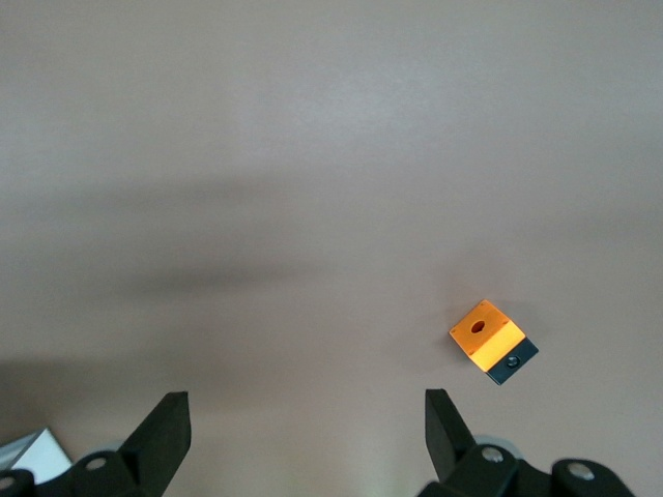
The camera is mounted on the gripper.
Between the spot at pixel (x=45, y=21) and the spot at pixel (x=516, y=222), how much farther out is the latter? approximately 11.2cm
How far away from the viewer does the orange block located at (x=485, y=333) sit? approximately 52.1cm
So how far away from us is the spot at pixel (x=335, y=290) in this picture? approximately 54.9cm
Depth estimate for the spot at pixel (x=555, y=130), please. approximately 51.7cm
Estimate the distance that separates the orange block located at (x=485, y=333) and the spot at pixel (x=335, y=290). approximately 20.5cm
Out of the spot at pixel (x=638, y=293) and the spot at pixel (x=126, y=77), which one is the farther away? the spot at pixel (x=638, y=293)
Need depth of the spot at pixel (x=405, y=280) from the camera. approximately 55.4cm
